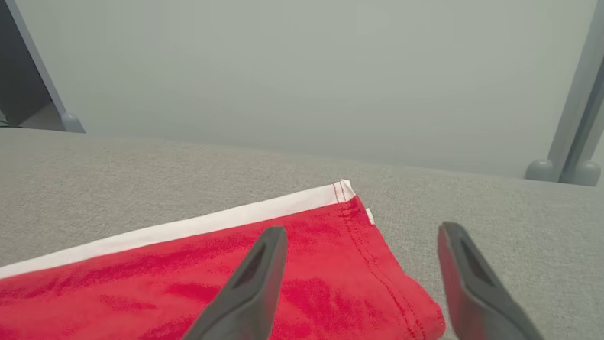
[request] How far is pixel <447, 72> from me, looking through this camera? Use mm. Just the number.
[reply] 543
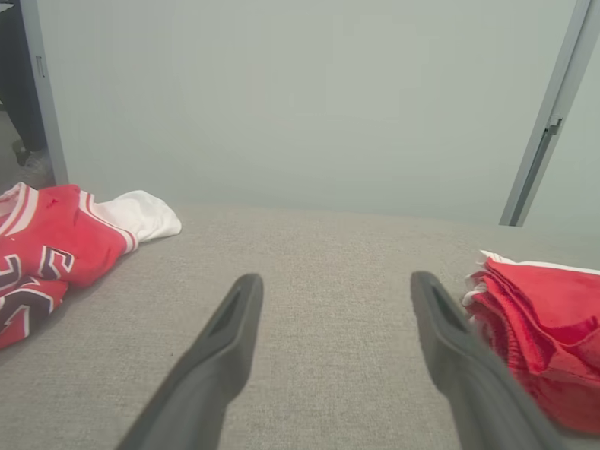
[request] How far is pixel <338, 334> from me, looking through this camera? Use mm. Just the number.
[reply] 276
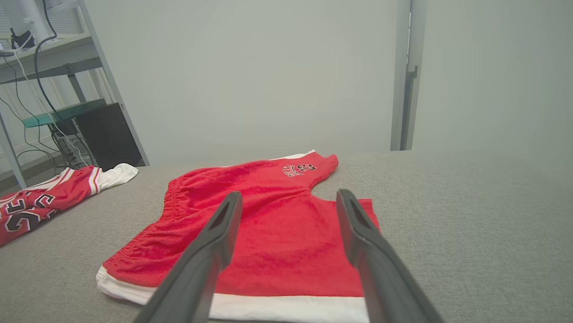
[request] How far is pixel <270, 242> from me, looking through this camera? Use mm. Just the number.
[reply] 265
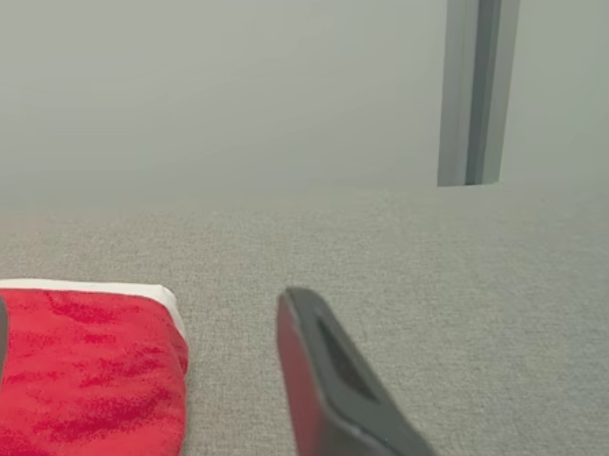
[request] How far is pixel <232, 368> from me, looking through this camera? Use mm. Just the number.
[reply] 308
